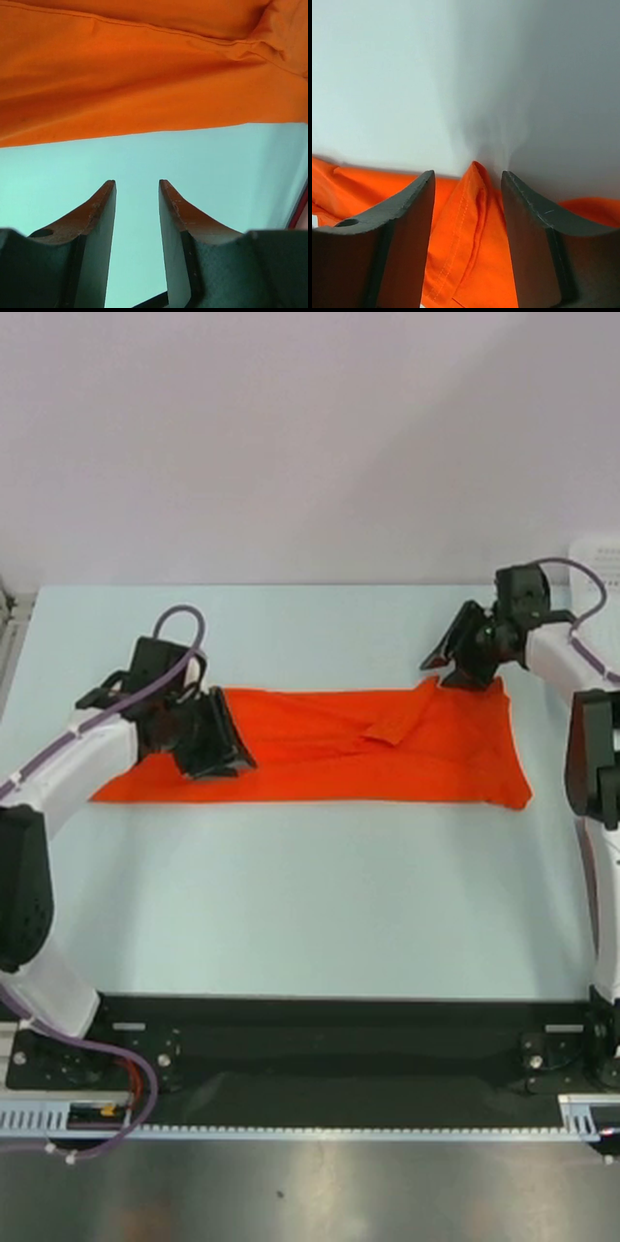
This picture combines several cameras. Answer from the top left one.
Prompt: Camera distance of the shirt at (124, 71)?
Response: approx. 19.6cm

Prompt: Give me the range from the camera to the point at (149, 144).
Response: approx. 24.9cm

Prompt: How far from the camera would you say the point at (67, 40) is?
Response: approx. 16.4cm

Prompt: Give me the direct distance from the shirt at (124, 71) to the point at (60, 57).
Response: approx. 5.0cm

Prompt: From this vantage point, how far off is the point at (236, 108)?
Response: approx. 28.6cm

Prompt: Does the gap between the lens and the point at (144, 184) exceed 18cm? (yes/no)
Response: yes

